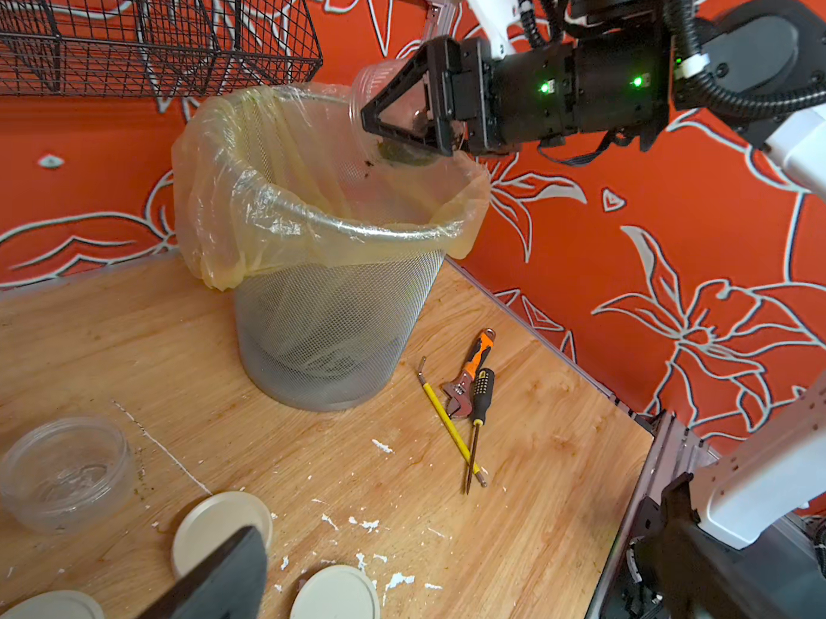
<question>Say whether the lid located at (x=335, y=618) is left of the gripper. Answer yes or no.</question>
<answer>yes</answer>
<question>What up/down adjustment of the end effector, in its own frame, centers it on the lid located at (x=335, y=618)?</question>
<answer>Move the gripper 12.2in down.</answer>
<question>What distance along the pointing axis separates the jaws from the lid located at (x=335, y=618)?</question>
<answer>5.9in ahead.</answer>
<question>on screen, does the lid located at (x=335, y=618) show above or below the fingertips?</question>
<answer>The lid located at (x=335, y=618) appears below the fingertips in the image.</answer>
